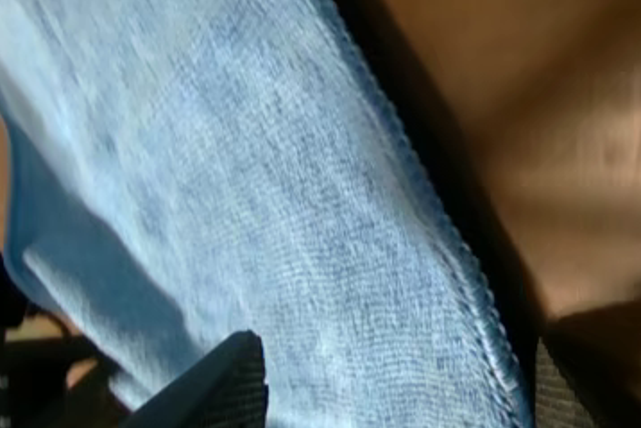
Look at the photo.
Q1. Sideways move to line up with the cloth near (228, 210), please.
A) left 0.04 m
B) right 0.04 m
A1. A

Q2. would 0.04 m of forward travel leave the gripper short of the cloth near (228, 210)
A) No
B) Yes
A2. B

